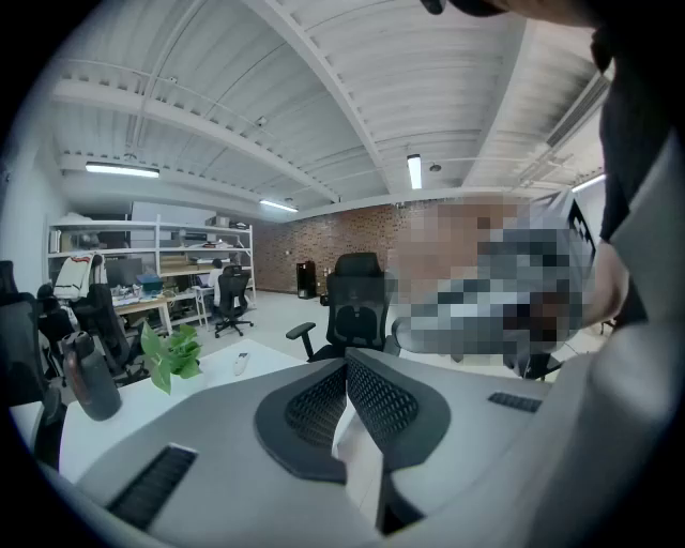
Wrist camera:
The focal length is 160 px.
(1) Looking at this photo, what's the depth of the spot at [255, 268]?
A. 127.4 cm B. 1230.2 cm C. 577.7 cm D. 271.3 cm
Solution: C.
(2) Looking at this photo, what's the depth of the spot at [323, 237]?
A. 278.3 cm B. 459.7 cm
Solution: B.
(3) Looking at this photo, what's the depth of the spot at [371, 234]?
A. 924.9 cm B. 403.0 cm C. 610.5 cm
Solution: B.
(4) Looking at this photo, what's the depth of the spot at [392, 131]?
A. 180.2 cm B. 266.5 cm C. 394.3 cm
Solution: A.
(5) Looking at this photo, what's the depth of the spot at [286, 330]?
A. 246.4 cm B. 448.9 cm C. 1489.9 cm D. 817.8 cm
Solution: A.
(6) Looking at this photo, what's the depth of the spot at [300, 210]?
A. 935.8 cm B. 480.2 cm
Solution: B.
